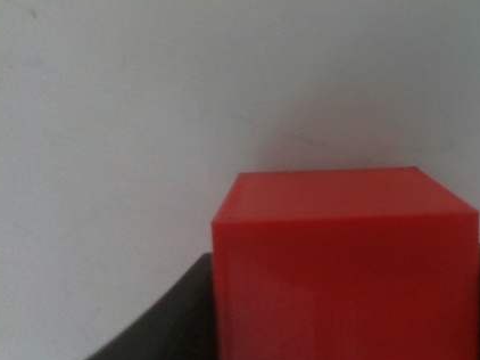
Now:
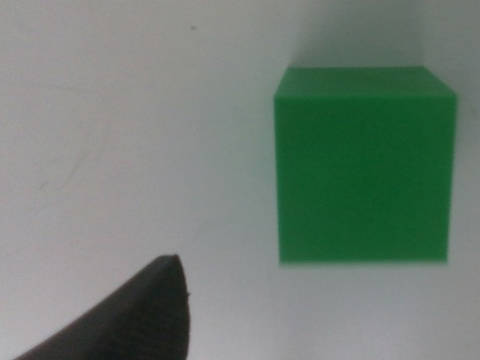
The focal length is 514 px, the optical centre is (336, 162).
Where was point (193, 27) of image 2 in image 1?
out of view
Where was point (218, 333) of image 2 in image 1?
out of view
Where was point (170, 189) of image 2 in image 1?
out of view
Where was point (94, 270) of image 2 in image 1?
out of view
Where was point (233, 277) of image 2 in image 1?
out of view
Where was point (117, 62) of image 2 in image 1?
out of view
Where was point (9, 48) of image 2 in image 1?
out of view
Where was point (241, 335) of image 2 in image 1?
out of view
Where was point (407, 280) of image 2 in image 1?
out of view
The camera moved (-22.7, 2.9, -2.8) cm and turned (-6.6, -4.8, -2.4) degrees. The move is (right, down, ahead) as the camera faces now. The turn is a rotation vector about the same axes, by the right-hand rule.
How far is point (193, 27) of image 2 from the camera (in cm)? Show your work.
In image 1: out of view, so can't triangulate
Depth by eye ≈ 17.2 cm
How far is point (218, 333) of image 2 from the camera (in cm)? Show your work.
In image 1: out of view, so can't triangulate
Depth by eye ≈ 20.7 cm
